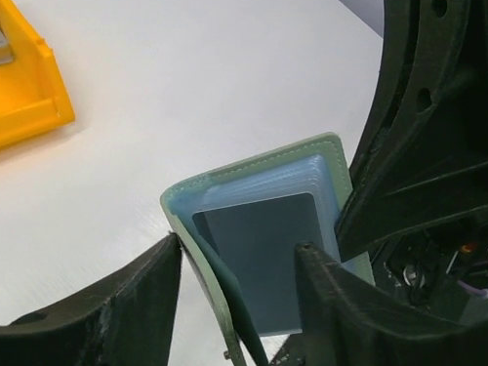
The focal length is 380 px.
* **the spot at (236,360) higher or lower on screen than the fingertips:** Lower.
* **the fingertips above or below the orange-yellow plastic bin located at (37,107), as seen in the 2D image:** Below.
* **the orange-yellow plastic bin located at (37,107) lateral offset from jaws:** Left by 20.1 centimetres.
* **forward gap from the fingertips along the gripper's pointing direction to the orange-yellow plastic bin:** 22.1 centimetres.
